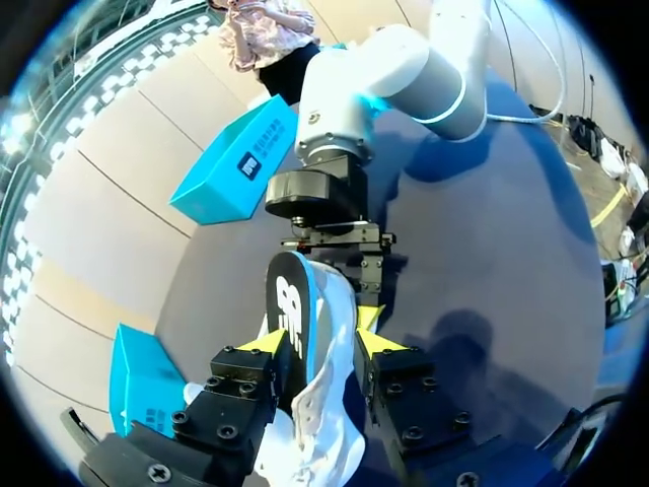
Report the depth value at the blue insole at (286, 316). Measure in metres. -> Approximately 0.150 meters.
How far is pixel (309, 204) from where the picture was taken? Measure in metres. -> 0.167 meters from the camera.
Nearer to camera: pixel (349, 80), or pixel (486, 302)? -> Pixel (486, 302) is nearer the lens.
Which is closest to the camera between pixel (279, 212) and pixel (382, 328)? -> It's pixel (279, 212).
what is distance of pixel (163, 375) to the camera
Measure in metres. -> Its depth is about 0.293 meters.
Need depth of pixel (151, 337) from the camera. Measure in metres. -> Depth: 0.450 meters.
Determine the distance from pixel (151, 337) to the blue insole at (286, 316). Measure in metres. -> It's about 0.614 meters.
